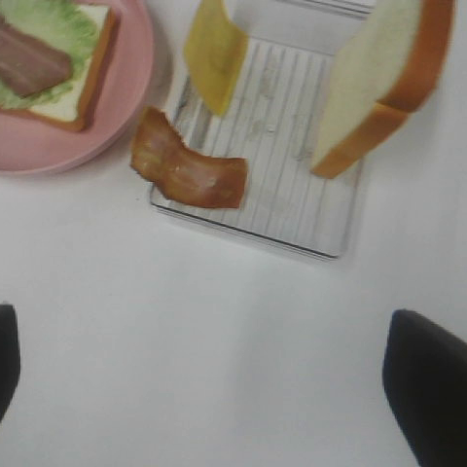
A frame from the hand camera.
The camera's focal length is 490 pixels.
Q1. To get to the orange-brown crust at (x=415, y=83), does the bacon strip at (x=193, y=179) need to travel up or down in the frame?
A1. up

Q2. Does going left move the gripper toward the yellow cheese slice?
A2. nope

Q3. Is the orange-brown crust at a larger or smaller distance from the camera than the yellow cheese slice? Say farther or closer.
A3. closer

Q4. The orange-brown crust doesn't move. Which way, right or left, does the bacon strip need to travel in the image to reach it?
A4. right

Q5. To get the bacon strip onto the yellow cheese slice, is the required image direction down or up?
A5. up

Q6. Can you tell me whether moving the gripper 20 in forward would bring its fingertips beyond the bacon strip?
A6. yep

